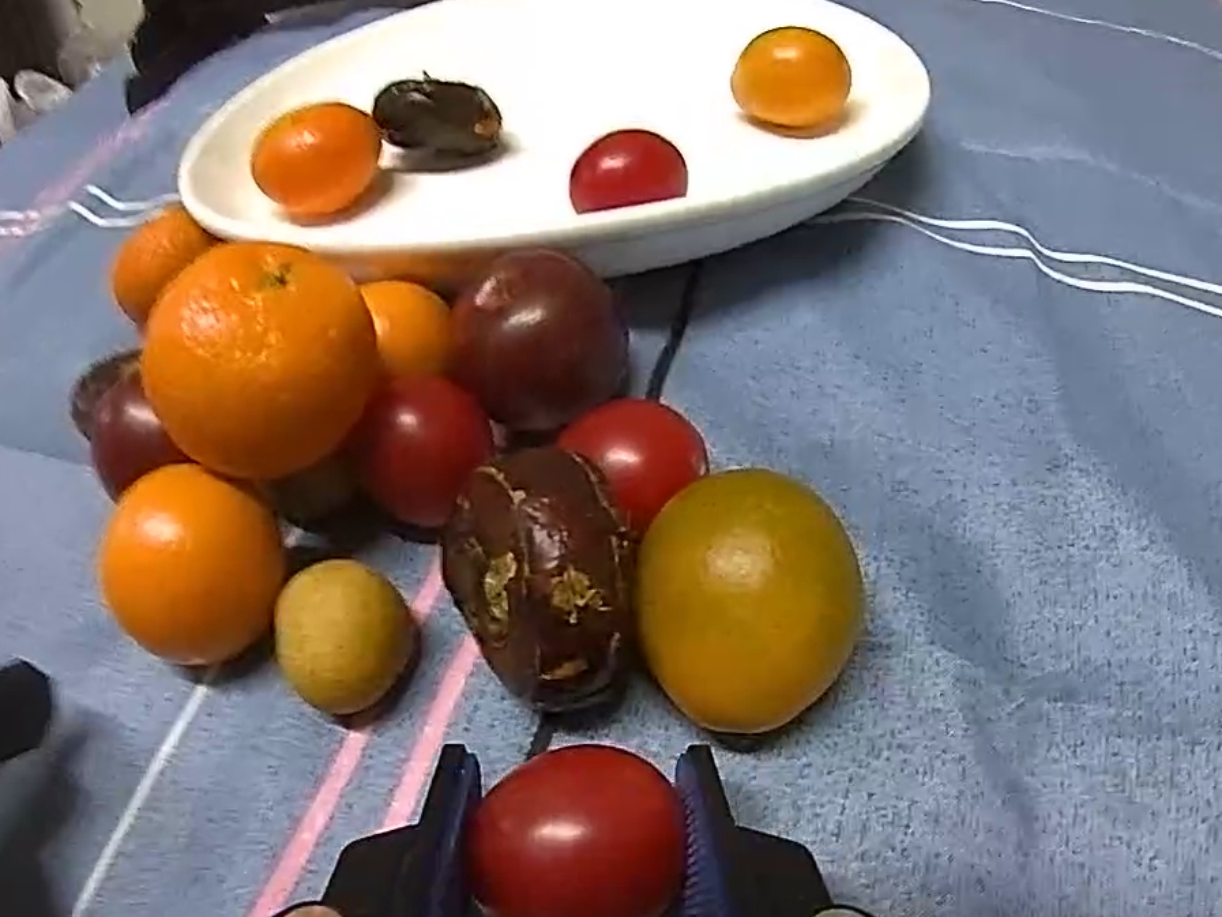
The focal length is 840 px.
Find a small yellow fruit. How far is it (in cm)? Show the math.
Position in the image: (342, 630)
Endpoints: (287, 582), (391, 686)
Size in the image = √((391 − 287)² + (686 − 582)²) = 147 px
Physical size ≈ 2.6 cm
Distance = focal length × physical size / size in the image = 840 × 2.6 / 147 = 14.9 cm
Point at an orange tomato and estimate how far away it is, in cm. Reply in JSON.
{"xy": [312, 162], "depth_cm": 23.2}
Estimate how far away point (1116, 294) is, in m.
0.193
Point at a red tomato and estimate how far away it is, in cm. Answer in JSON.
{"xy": [576, 852], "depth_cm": 10.1}
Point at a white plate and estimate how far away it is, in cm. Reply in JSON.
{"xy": [576, 57], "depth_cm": 31.9}
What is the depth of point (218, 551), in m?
0.142
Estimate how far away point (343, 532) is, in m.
0.179
